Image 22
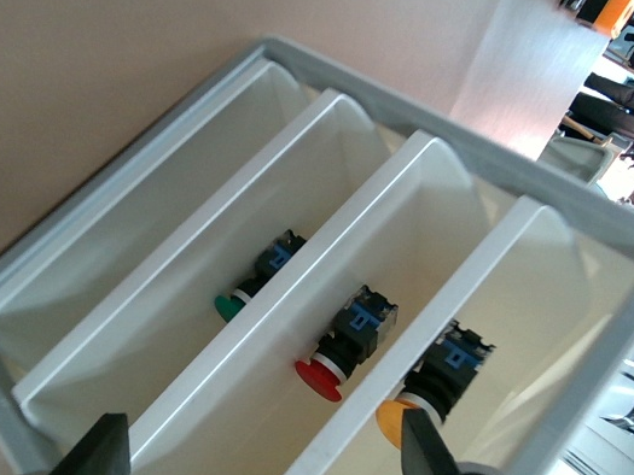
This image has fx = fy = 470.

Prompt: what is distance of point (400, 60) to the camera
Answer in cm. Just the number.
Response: 49.5

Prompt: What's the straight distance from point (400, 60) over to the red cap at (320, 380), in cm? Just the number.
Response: 34.7

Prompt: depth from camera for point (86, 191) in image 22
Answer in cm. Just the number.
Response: 28.5

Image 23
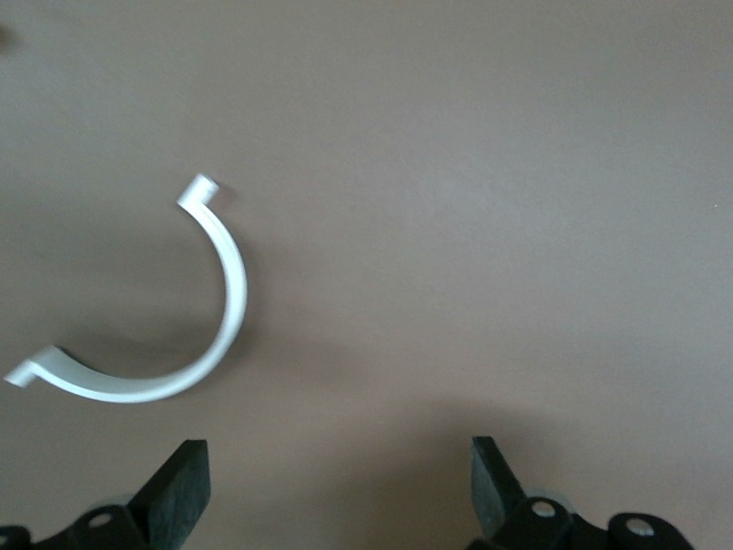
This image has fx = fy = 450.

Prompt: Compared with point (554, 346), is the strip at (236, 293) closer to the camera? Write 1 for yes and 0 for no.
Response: 1

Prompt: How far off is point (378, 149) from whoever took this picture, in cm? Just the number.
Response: 32.9

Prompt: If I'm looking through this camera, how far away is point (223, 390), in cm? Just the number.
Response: 34.2

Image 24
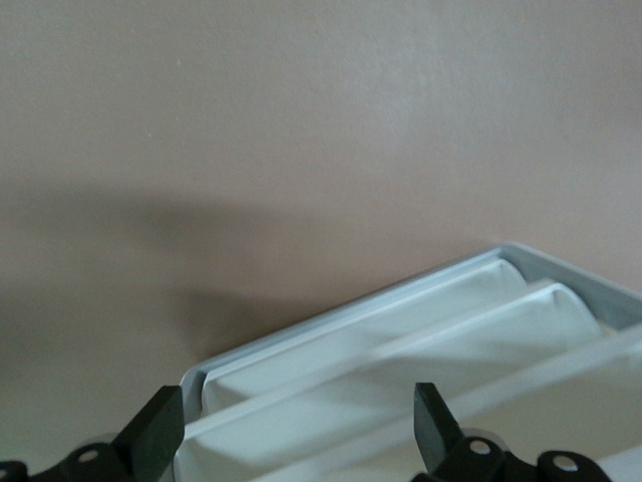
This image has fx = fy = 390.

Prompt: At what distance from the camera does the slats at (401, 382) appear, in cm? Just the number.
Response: 23.2

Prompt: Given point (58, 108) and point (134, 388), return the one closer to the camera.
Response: point (58, 108)

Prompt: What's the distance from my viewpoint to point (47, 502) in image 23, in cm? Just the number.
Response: 33.9

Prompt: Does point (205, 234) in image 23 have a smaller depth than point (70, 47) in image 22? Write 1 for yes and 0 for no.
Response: 0

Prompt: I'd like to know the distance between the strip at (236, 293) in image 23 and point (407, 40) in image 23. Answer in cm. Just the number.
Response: 22.0

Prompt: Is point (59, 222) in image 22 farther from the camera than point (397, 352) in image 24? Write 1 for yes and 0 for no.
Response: 1

